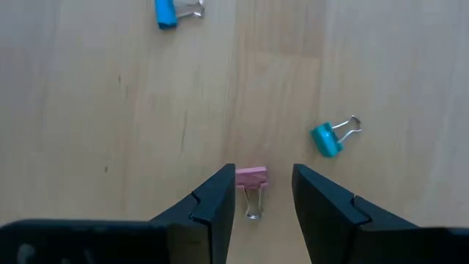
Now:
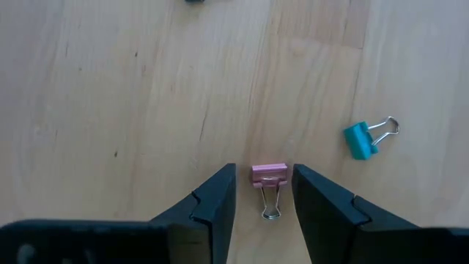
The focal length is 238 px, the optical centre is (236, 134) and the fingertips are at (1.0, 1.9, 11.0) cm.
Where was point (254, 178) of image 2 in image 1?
[237, 180]
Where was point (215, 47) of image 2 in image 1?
[188, 66]
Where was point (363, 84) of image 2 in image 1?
[324, 90]
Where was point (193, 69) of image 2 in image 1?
[171, 87]
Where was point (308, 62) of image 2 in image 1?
[273, 72]
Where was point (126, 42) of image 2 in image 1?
[111, 68]
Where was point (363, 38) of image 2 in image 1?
[320, 50]
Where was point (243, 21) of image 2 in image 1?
[212, 43]
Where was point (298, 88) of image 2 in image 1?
[266, 96]
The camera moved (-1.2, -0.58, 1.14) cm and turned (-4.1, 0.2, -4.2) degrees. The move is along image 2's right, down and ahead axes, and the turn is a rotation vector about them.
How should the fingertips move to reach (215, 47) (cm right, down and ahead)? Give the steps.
Same point in image 1: (188, 66)
Lens distortion: small
Corrected for the turn = (188, 66) rotated by (4.1, -0.2, 4.2) degrees = (192, 44)
Shift in x = 192 - 215 = -23 px
Pixels from centre = 192 - 236 = -44 px
Depth = (focal length * move right - pixels from centre * move ahead) / shift = (238 * (-1.2) - (-44) * 1.14) / (-23) = (-285.6 - (-50.16)) / (-23) = -235.44 / (-23) = 10.2 cm
Right of the camera = (x - centre x) * depth / focal length = (215 - 236) * 10.2 / 238 = -0.9 cm
Down from the camera = (y - centre y) * depth / focal length = (47 - 134) * 10.2 / 238 = -3.7 cm
Offset = (right, down, depth) - fingertips = (-0.9, -3.7, 10.2) - (1.0, 1.9, 11.0) = (-1.9, -5.6, -0.8) cm
If I closed now, would that point be between the fingertips? no
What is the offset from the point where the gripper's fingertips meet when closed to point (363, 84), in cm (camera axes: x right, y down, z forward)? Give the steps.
Same point in image 1: (324, 90)
Lens distortion: small
Corrected for the turn = (324, 90) rotated by (4.1, -0.2, 4.2) degrees = (328, 79)
Shift in x = 328 - 363 = -35 px
Pixels from centre = 328 - 236 = 92 px
Depth = (focal length * move right - pixels from centre * move ahead) / shift = (238 * (-1.2) - 92 * 1.14) / (-35) = (-285.6 - 104.88) / (-35) = -390.48 / (-35) = 11.2 cm
Right of the camera = (x - centre x) * depth / focal length = (363 - 236) * 11.2 / 238 = 6.0 cm
Down from the camera = (y - centre y) * depth / focal length = (84 - 134) * 11.2 / 238 = -2.4 cm
Offset = (right, down, depth) - fingertips = (6.0, -2.4, 11.2) - (1.0, 1.9, 11.0) = (5.0, -4.3, 0.2) cm
If I closed now, would that point be between the fingertips? no
